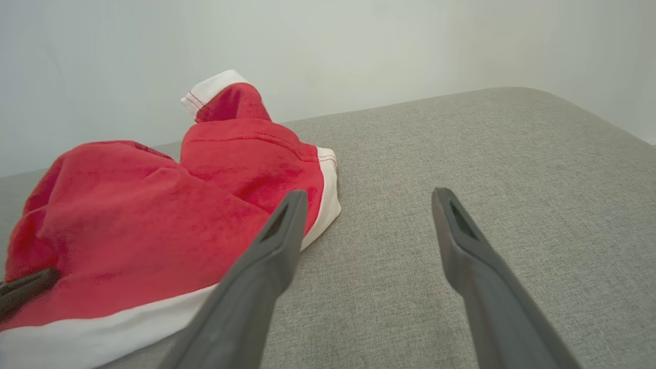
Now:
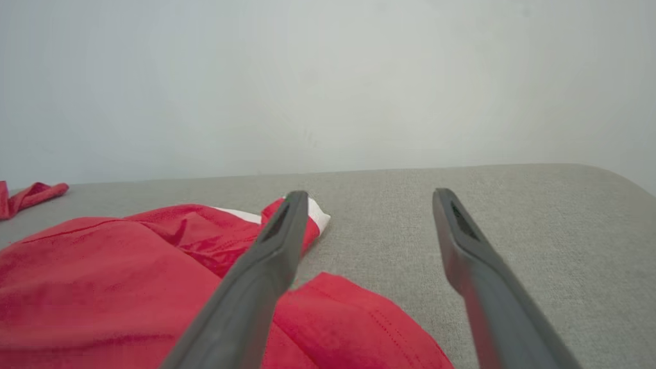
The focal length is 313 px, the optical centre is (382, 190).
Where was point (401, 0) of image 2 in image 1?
out of view
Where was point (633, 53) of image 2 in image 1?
out of view
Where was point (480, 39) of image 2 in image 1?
out of view
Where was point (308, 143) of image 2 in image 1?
hidden
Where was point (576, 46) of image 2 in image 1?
out of view
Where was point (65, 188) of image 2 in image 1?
out of view
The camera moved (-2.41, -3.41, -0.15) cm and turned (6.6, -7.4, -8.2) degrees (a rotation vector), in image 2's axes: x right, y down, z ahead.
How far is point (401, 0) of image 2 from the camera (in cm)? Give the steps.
Match in image 1: out of view, so can't triangulate
Depth ≈ 49.6 cm
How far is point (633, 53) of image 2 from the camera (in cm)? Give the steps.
Match in image 1: out of view, so can't triangulate
Depth ≈ 51.0 cm
